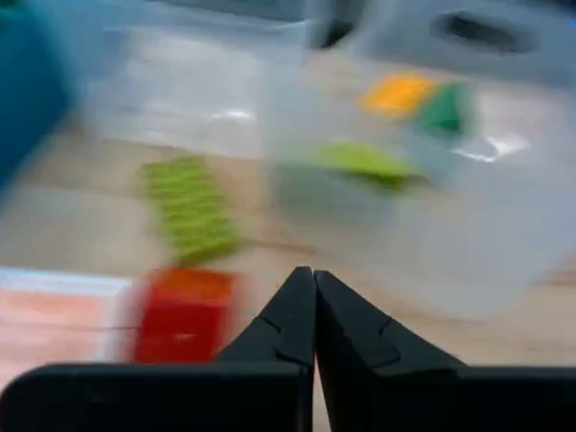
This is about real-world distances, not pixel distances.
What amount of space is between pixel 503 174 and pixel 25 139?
28.2 cm

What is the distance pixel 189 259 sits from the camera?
173mm

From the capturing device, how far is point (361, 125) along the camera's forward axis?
274 millimetres

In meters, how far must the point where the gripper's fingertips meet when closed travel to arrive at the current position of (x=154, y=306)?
0.060

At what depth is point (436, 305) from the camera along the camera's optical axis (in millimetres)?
178

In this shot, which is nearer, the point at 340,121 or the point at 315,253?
the point at 315,253

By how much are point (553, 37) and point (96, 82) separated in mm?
357

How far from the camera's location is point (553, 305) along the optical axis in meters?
0.188

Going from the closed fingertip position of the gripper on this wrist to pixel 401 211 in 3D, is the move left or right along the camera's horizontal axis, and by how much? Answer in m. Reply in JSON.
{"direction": "right", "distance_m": 0.056}

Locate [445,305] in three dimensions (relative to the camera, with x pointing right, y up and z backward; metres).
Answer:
(0.072, -0.041, -0.179)

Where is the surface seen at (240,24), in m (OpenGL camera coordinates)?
(-0.043, 0.172, -0.351)

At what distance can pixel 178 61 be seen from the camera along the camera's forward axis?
0.303 metres

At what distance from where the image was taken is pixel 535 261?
0.678 feet

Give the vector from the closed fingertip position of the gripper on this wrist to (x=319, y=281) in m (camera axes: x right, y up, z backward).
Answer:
(0.000, 0.003, 0.013)

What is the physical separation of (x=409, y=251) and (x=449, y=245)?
24 millimetres

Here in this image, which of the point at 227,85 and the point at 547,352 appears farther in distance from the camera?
the point at 227,85

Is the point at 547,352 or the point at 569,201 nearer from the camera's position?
the point at 547,352

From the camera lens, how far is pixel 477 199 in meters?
0.235

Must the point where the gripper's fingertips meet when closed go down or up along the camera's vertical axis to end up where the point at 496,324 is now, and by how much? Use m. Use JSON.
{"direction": "down", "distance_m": 0.029}

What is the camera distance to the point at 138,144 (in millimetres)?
229

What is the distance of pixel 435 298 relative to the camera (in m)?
0.181

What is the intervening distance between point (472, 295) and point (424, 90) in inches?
5.70

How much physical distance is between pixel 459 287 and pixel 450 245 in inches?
1.04

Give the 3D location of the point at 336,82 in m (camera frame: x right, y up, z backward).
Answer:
(0.039, 0.106, -0.313)

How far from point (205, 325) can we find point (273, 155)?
131mm

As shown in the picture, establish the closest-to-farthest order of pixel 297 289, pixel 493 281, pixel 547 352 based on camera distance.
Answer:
1. pixel 297 289
2. pixel 547 352
3. pixel 493 281

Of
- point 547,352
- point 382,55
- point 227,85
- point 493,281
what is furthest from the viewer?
point 382,55
